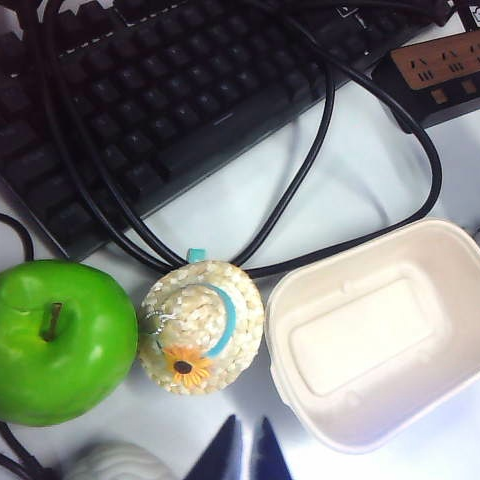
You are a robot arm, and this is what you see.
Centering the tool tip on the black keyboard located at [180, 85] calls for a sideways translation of 6.9cm to the left.
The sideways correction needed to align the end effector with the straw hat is 3.8cm to the left.
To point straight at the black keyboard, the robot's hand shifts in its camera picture up.
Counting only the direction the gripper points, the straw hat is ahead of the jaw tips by 12.3cm.
